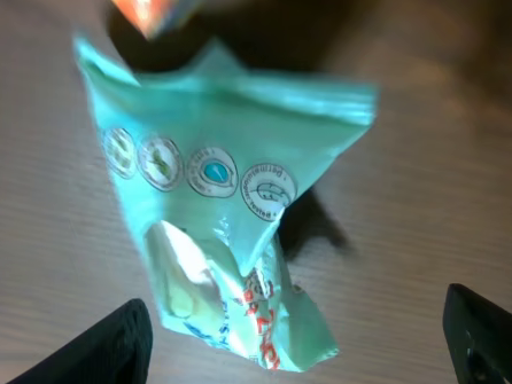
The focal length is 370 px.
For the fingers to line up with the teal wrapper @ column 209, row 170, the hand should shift 2.0 cm left.
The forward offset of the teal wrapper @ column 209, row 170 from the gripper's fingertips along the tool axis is 1.8 cm.
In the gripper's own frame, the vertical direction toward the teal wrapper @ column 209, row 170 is up.
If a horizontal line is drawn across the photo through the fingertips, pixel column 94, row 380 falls below it.
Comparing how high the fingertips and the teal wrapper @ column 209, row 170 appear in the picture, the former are lower.
